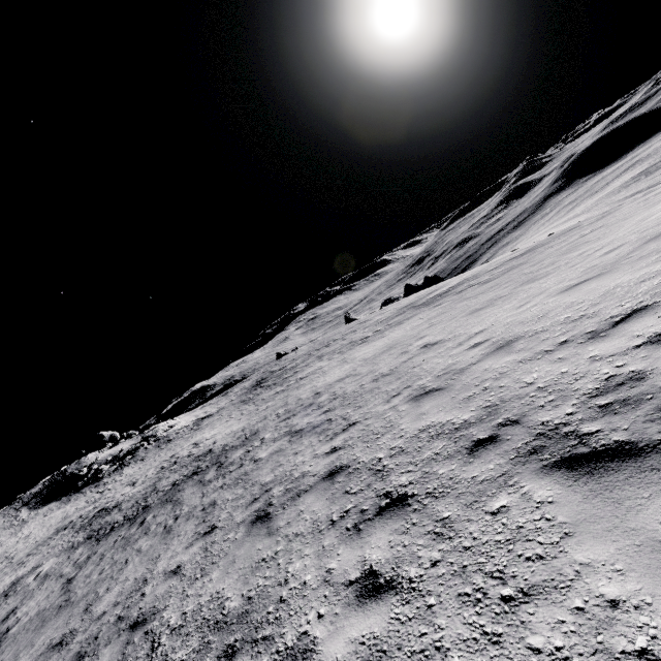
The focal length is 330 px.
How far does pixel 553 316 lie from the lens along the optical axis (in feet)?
20.7

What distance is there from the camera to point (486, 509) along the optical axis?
3.09 metres

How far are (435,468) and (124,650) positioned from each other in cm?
582

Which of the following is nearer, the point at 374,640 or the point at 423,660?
the point at 423,660

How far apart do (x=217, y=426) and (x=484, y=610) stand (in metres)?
29.9

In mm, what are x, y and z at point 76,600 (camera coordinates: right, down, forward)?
(-7360, 7840, 9594)

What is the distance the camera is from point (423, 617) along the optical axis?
99.7 inches

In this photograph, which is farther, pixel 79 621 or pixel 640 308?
pixel 79 621

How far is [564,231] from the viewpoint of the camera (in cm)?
1770

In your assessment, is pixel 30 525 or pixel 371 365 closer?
pixel 371 365

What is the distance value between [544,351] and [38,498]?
58.3 meters

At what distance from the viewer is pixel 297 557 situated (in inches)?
176

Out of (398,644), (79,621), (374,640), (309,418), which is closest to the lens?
(398,644)

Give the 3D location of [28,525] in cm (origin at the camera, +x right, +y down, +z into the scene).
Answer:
(-3251, 2095, 3556)

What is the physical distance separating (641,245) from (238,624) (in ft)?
32.3

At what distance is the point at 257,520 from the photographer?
21.6 ft

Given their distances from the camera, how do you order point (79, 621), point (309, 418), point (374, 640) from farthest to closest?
1. point (309, 418)
2. point (79, 621)
3. point (374, 640)

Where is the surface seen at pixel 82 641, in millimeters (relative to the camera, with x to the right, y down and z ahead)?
(-5064, 6349, 6738)

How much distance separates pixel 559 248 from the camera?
44.3 ft

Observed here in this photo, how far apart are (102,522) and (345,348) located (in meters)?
18.4

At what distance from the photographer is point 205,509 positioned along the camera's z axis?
9.80 metres

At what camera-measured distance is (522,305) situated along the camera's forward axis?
8555mm

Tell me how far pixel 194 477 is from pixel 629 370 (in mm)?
16582
